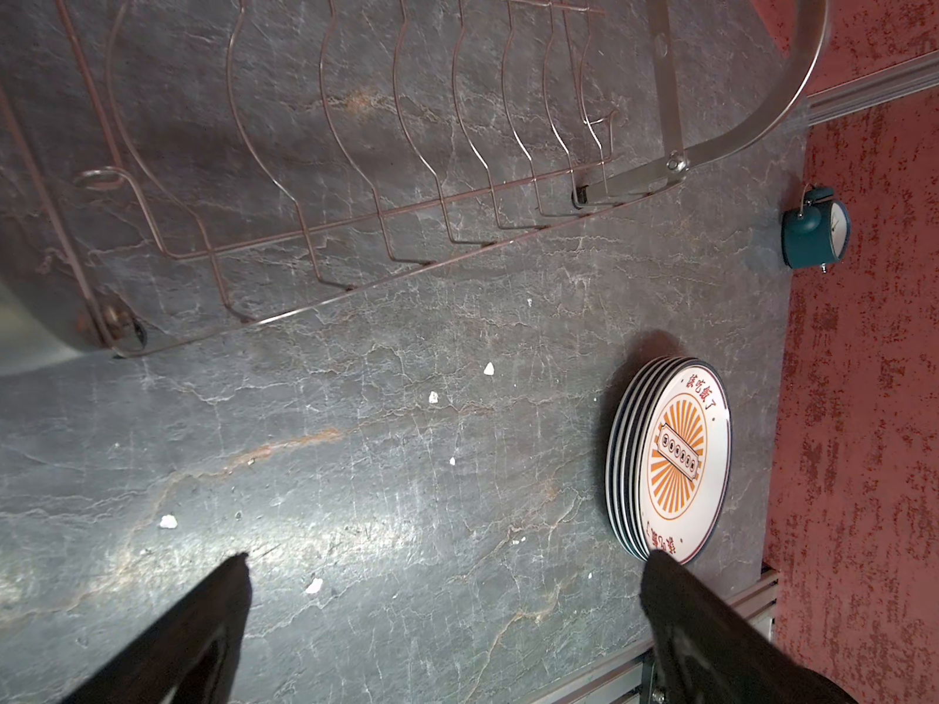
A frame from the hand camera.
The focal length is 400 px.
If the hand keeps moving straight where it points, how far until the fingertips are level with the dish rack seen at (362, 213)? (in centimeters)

16.6 centimeters.

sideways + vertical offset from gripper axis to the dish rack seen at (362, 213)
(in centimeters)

4.3 centimeters to the left, 5.2 centimeters up.

